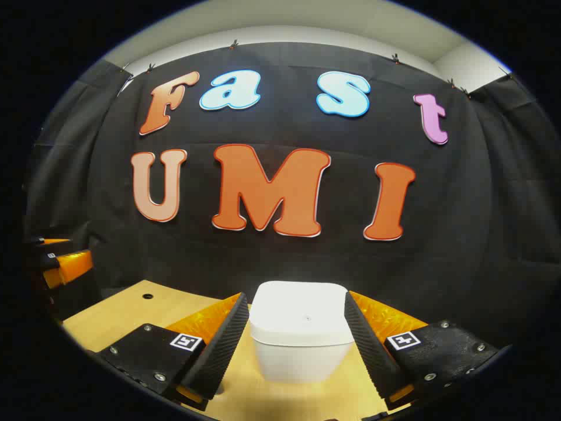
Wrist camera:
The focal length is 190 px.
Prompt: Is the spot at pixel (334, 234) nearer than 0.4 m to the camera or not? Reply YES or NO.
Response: NO

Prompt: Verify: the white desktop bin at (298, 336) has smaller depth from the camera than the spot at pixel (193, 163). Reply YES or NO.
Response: YES

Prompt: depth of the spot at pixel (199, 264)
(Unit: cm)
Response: ~66.4 cm

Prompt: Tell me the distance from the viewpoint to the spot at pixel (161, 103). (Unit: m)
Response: ~0.558 m

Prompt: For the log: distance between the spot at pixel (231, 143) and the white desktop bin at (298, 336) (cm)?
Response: ~60.4 cm

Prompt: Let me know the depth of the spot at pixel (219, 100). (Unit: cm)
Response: ~54.4 cm

